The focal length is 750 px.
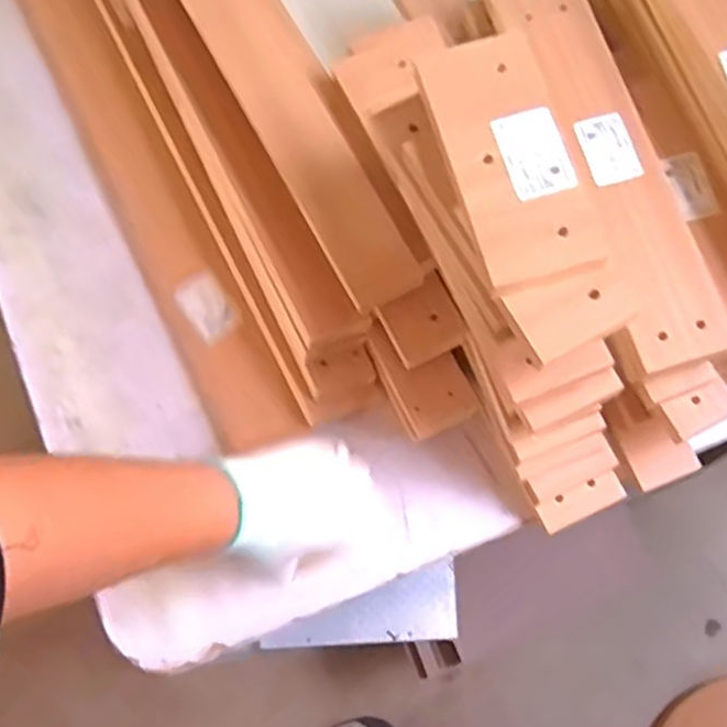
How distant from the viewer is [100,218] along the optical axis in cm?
79.1

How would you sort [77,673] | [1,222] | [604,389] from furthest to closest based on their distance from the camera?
[77,673]
[1,222]
[604,389]

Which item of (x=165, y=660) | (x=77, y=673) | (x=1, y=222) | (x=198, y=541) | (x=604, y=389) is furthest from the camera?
(x=77, y=673)

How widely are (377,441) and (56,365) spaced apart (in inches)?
12.20

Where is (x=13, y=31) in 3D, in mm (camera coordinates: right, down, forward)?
(-349, -328, 848)

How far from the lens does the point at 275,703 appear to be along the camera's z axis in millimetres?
1222

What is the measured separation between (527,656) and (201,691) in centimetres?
57.4

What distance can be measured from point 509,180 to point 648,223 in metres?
0.171

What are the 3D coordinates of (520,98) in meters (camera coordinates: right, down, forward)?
(0.110, -0.178, 0.537)

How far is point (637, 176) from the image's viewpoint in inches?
24.75

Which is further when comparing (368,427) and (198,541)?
(368,427)

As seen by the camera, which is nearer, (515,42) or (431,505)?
(515,42)

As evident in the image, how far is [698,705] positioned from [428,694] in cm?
48.4

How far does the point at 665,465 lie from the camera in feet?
2.103

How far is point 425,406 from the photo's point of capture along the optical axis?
64.2cm

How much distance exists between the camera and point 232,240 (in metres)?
0.743

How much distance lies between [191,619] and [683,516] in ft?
3.325

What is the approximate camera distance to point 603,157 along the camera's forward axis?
2.074 ft

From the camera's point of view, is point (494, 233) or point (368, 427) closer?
point (494, 233)

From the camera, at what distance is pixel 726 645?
4.055 ft

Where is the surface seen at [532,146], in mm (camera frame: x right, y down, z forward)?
(113, -139, 508)

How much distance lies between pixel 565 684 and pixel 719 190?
955 millimetres

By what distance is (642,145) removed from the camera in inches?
25.16
